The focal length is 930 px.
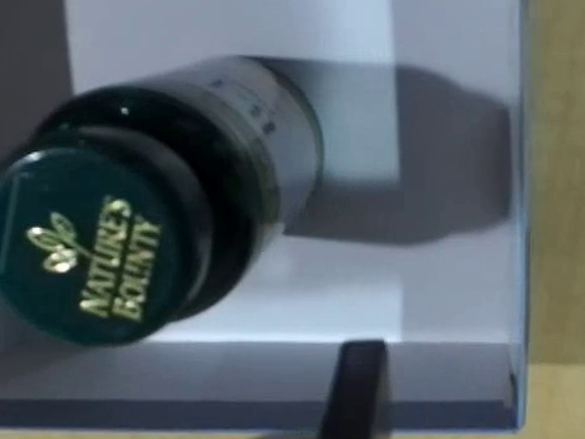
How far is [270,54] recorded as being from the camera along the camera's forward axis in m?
0.268

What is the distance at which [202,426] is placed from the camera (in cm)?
23.7

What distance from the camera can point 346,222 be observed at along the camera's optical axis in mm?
275

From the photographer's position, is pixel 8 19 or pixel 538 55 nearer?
pixel 538 55

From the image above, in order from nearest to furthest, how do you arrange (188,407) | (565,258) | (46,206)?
(46,206) → (188,407) → (565,258)

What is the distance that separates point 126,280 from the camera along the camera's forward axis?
0.172 m

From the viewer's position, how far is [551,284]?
10.59 inches

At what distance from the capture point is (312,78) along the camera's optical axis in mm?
267

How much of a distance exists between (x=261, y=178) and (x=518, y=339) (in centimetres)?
7.9

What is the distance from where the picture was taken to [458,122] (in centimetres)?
26.2

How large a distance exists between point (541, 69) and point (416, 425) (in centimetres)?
10.5

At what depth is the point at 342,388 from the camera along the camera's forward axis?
13.6cm

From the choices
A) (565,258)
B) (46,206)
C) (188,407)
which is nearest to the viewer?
(46,206)

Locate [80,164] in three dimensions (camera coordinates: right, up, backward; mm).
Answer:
(-35, 9, -169)

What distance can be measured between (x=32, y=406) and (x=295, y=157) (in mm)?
92

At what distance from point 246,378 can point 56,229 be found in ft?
0.329

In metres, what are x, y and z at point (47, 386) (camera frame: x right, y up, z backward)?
(-0.063, -0.044, -0.261)

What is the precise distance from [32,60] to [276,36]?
6.8 cm

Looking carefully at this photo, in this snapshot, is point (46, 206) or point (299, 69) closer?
point (46, 206)

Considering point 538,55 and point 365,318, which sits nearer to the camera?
point 538,55

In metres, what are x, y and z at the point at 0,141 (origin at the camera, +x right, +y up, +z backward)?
(-0.080, 0.021, -0.287)

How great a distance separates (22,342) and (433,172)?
0.128 metres

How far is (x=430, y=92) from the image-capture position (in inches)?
10.28
